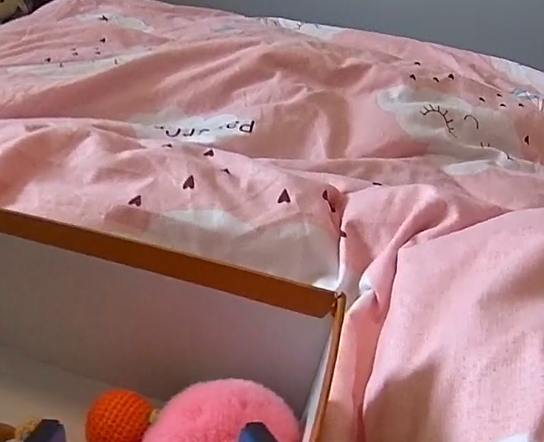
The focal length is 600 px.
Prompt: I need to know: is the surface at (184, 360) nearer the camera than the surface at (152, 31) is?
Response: Yes.

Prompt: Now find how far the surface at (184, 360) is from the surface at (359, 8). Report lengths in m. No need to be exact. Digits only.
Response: 1.86

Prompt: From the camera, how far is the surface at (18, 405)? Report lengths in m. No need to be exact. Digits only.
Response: 0.33

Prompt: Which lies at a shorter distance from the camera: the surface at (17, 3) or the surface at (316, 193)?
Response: surface at (316, 193)

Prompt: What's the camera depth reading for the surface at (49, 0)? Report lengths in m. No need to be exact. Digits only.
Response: 2.15

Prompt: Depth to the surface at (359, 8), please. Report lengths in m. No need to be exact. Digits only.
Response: 1.97

